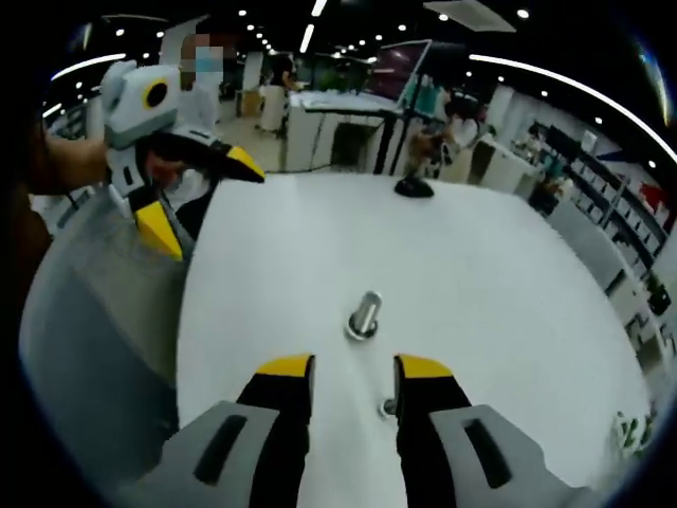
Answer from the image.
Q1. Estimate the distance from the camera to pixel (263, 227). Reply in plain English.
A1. In camera coordinates, pixel (263, 227) has a depth of 0.354 metres.

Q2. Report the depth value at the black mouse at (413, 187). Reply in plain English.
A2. The range from the camera to the black mouse at (413, 187) is 0.510 metres.

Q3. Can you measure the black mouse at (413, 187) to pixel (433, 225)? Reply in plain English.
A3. Measured in 3D, the distance from the black mouse at (413, 187) to pixel (433, 225) is 0.128 metres.

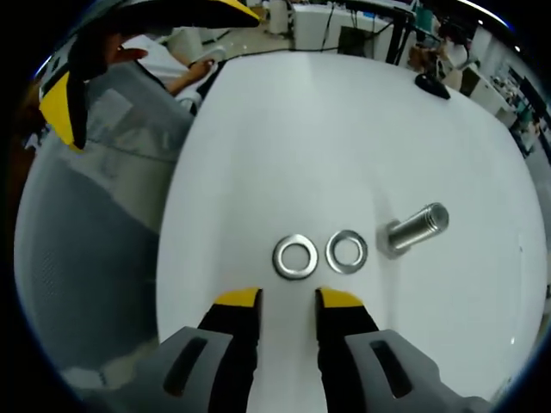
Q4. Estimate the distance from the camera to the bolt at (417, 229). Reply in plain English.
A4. In camera coordinates, the bolt at (417, 229) has a depth of 0.086 metres.

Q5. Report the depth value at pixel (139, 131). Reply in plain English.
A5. The range from the camera to pixel (139, 131) is 0.162 metres.

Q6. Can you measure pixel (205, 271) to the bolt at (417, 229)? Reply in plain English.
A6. Measured in 3D, the distance from pixel (205, 271) to the bolt at (417, 229) is 0.156 metres.

